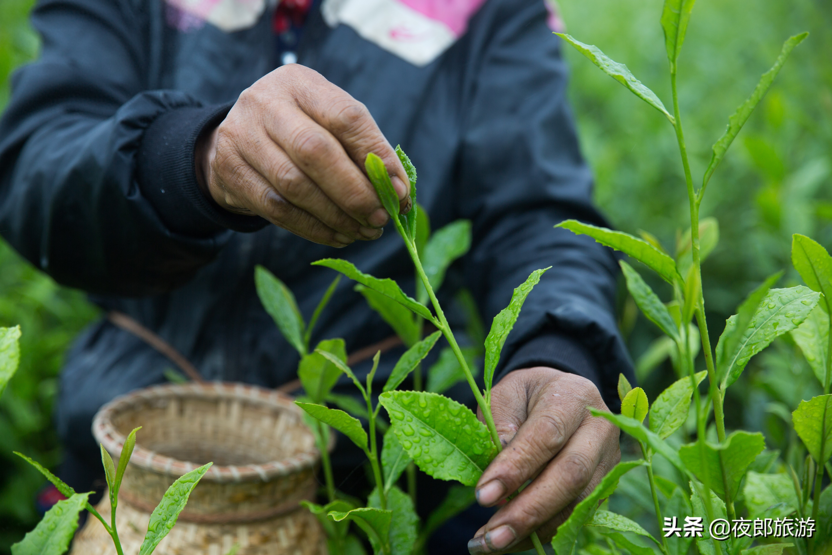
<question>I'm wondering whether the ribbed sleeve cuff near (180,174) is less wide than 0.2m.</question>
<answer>yes</answer>
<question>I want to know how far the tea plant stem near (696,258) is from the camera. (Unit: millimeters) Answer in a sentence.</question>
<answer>From the viewpoint of this photo, the tea plant stem near (696,258) is 523mm away.</answer>
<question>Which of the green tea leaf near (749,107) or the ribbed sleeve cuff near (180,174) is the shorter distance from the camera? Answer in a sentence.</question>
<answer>Between the green tea leaf near (749,107) and the ribbed sleeve cuff near (180,174), the one closer to the camera is the green tea leaf.</answer>
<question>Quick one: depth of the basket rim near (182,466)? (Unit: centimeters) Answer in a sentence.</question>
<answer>The basket rim near (182,466) appears at a camera distance of 69.1cm.</answer>
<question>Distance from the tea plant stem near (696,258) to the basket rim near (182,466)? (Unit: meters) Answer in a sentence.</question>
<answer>Going straight from the basket rim near (182,466) to the tea plant stem near (696,258) covers 0.405m.</answer>
